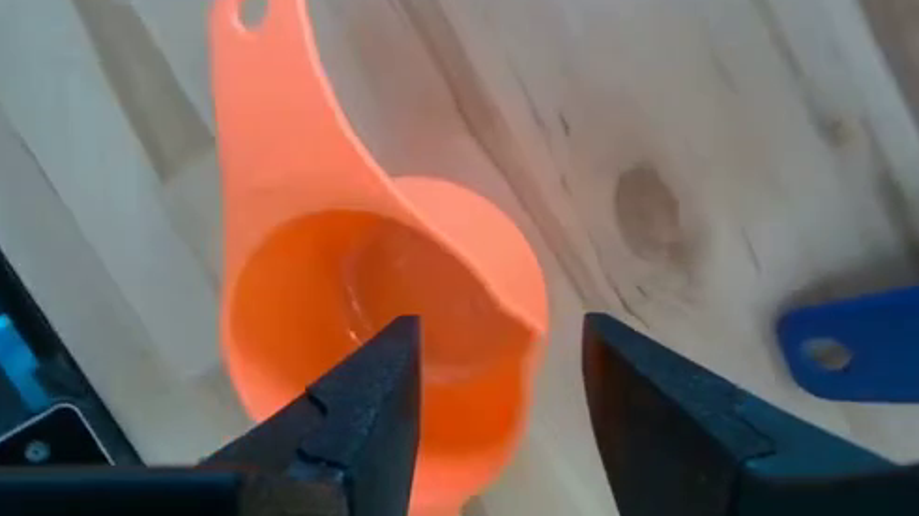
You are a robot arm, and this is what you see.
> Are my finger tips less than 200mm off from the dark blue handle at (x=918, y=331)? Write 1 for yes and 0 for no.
1
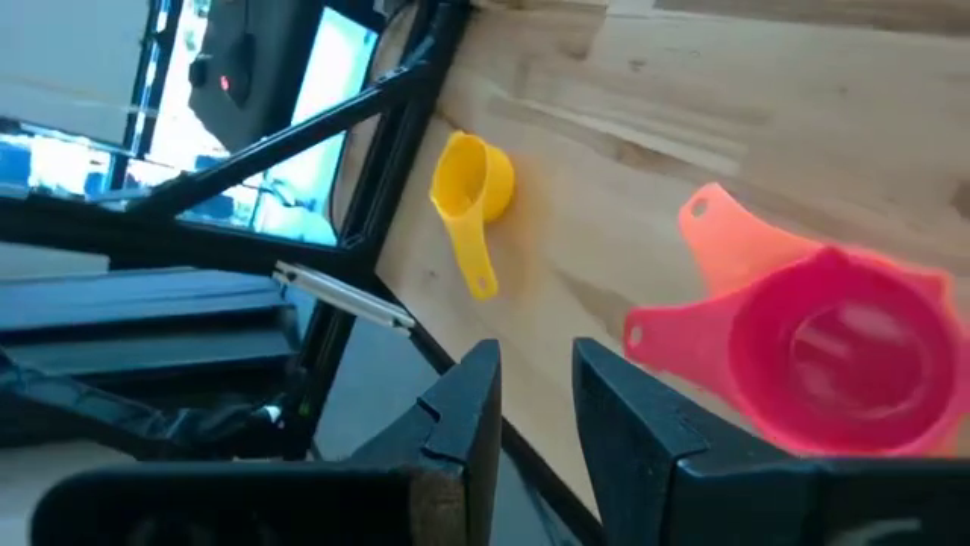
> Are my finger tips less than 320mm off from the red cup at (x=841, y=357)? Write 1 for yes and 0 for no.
1
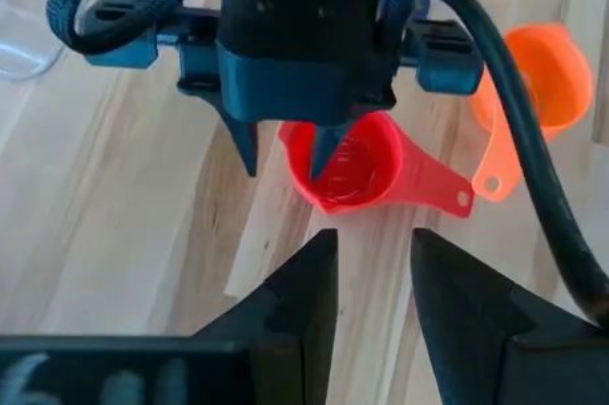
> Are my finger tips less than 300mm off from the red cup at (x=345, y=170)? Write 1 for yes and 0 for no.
1
